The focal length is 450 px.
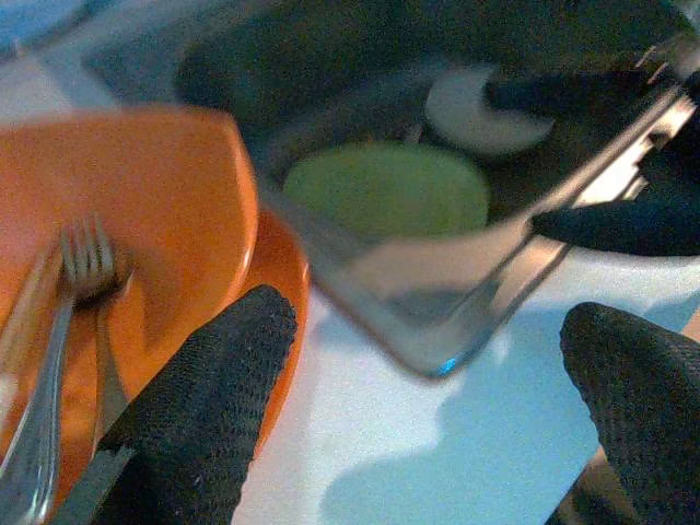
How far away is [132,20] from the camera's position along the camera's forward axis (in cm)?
39.1

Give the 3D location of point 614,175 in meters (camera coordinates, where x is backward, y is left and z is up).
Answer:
(-0.239, -0.141, 0.047)

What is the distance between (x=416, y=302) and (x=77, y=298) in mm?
161

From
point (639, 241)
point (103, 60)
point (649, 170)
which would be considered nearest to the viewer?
point (639, 241)

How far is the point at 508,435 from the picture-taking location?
0.622 feet

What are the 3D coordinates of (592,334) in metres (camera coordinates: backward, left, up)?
(-0.089, -0.048, -0.015)

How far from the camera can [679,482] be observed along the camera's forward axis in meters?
0.066

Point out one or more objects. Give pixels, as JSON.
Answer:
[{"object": "forks", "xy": [54, 360]}]

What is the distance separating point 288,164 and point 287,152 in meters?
0.019

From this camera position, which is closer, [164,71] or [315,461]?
[315,461]

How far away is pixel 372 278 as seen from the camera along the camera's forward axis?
0.230m

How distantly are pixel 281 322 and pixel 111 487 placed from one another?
0.150ft

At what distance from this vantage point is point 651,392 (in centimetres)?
7.1

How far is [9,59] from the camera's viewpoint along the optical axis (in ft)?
1.163

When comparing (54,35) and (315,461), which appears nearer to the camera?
(315,461)

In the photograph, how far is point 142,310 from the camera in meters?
0.206

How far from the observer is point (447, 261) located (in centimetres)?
23.5
